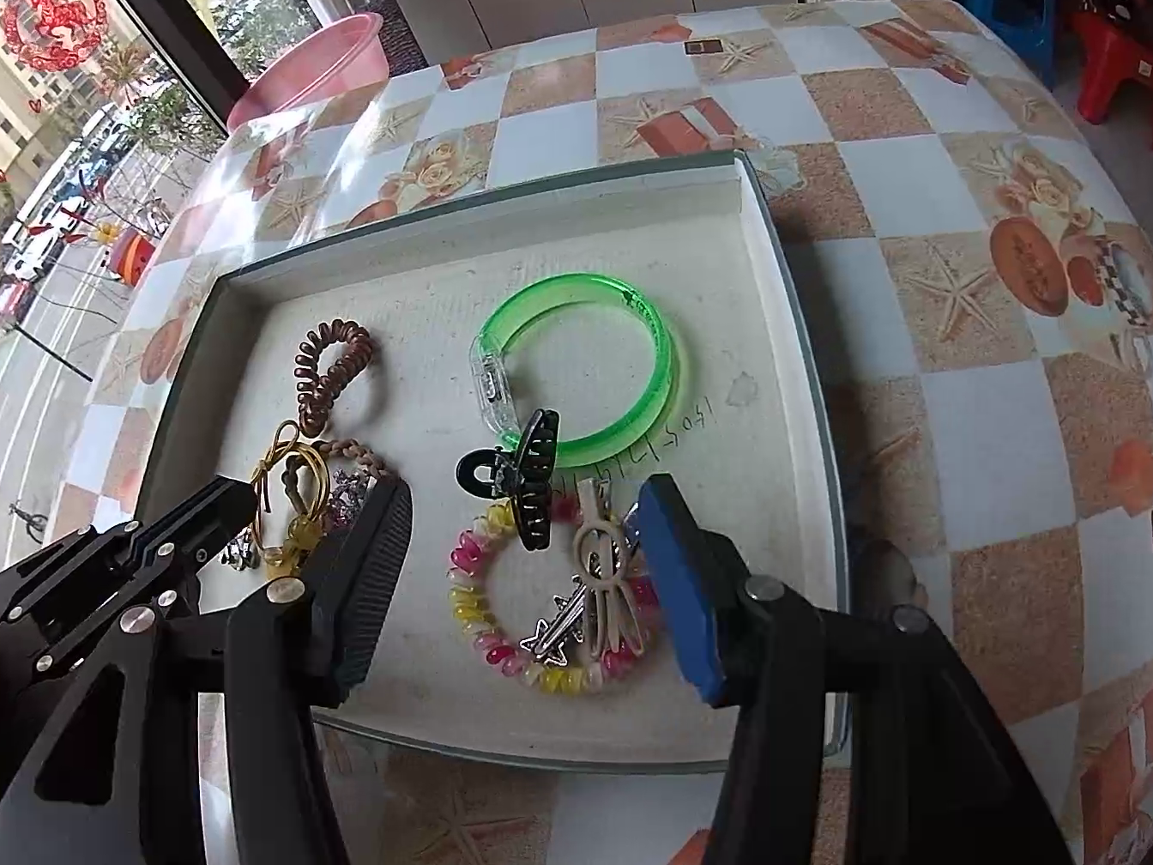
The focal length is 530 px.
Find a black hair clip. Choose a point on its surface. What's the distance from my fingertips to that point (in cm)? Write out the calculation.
Where the fingertips would meet: at (526, 501), depth ≈ 12.9 cm
Black hair clip: at (519, 476), depth ≈ 15.7 cm
Forward = object depth − fingertip depth = 15.7 − 12.9 = 2.8 cm
Right of the fingertips ≈ -0.2 cm
Down from the fingertips ≈ 0.0 cm
Distance = √(forward² + right² + down²) = √(2.8² + (-0.2)² + 0.0²) = 2.8 cm
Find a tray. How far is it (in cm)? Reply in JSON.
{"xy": [686, 228], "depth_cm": 21.9}
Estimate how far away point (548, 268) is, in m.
0.23
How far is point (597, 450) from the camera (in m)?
0.17
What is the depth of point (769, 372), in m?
0.17
